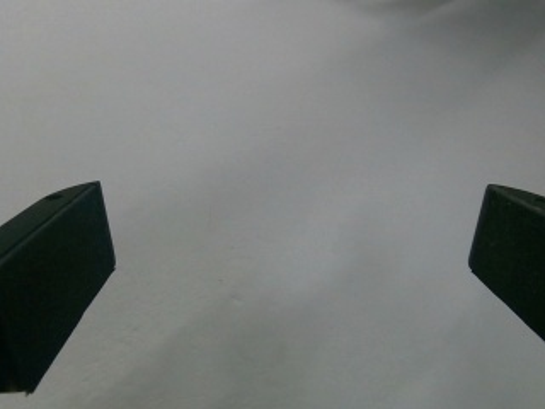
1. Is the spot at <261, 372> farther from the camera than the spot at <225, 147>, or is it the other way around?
spot at <225, 147>
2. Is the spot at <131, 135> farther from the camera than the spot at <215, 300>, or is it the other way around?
spot at <131, 135>
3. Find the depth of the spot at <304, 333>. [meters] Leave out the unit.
0.133
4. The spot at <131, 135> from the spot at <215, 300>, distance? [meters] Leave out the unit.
0.102
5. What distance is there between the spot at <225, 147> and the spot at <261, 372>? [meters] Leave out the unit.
0.109
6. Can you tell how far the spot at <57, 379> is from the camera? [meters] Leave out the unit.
0.119
